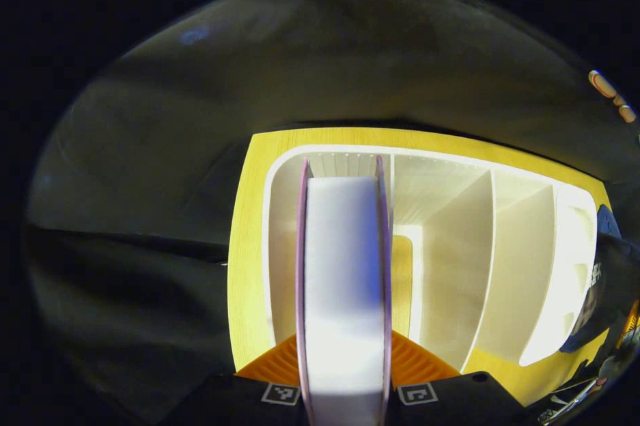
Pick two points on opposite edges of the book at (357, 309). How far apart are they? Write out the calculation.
Actual size ≈ 4.1 cm
Endpoints: (296, 309), (391, 309)
Size in the image = 391 - 296 = 95 px
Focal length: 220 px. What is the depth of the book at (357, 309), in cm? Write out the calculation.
Distance from the camera = focal length · actual size / size in the image = 220 · 4.1 / 95 = 9.5 cm
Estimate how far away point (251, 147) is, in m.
0.336
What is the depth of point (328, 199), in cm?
10.7
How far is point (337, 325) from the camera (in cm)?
8.8
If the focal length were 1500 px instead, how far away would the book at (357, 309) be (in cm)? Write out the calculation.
Distance from the camera = focal length · actual size / size in the image = 1500 · 4.1 / 95 = 64.7 cm
